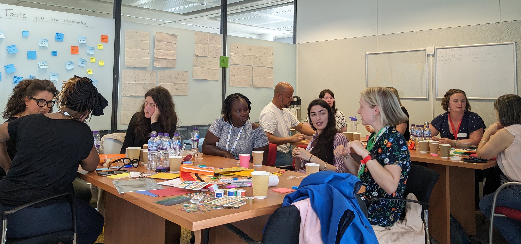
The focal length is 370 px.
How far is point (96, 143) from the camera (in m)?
3.320
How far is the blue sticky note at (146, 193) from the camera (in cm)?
189.5
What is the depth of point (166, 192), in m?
1.930
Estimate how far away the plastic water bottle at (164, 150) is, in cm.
266.2
